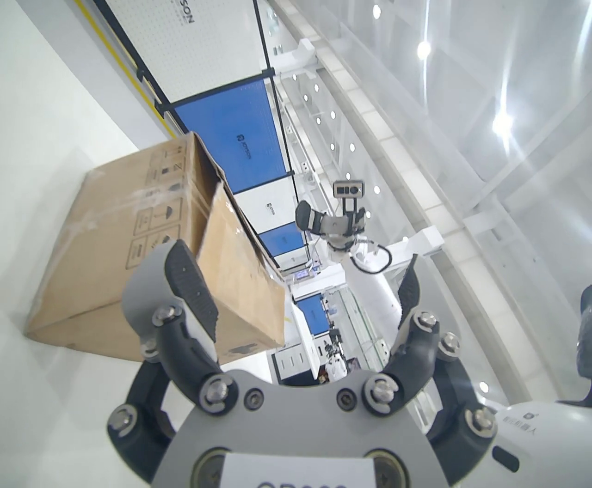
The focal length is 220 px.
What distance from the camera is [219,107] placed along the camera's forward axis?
2225 mm

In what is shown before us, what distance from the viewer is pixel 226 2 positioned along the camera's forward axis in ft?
4.998

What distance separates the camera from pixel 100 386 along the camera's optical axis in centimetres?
21.8

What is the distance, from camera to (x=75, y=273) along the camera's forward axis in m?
0.188

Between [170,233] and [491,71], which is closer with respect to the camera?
[170,233]

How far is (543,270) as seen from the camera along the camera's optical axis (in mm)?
4021

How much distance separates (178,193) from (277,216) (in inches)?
158.52

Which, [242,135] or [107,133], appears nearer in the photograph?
[107,133]

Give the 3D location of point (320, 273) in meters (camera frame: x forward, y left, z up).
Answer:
(6.302, -0.519, -0.838)

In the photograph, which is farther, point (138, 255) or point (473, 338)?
point (473, 338)

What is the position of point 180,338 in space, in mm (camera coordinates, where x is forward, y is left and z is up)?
(69, 39, -31)

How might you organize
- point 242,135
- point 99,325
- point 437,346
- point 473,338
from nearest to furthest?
point 437,346 → point 99,325 → point 242,135 → point 473,338

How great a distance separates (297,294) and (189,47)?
17.991ft

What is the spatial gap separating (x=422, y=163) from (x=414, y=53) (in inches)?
95.23

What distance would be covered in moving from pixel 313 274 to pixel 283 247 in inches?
56.87

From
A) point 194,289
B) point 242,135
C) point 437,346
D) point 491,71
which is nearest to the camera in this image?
point 437,346

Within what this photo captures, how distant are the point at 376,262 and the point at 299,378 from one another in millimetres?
2921

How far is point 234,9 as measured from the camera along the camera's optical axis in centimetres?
157.3

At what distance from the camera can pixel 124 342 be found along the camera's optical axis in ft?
0.717

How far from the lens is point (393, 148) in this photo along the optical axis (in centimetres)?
578.5

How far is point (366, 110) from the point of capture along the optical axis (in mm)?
6009

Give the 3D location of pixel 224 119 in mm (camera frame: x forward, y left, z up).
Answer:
(2345, 843, 1349)

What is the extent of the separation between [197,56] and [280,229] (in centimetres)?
317.0
